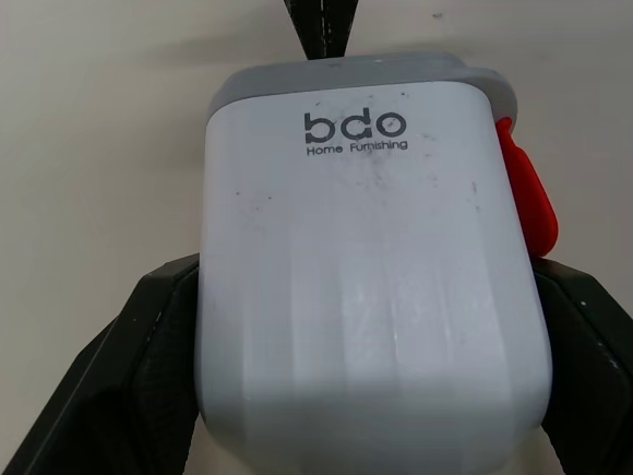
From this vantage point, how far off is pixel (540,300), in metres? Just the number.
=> 0.077
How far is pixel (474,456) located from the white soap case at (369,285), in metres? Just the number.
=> 0.030
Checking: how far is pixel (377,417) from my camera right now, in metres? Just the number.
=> 0.063
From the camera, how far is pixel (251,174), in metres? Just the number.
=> 0.080
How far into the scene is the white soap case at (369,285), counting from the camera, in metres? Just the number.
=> 0.069
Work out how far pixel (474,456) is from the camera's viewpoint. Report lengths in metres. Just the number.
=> 0.063
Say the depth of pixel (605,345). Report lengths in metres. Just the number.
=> 0.061
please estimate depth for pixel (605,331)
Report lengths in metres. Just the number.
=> 0.062
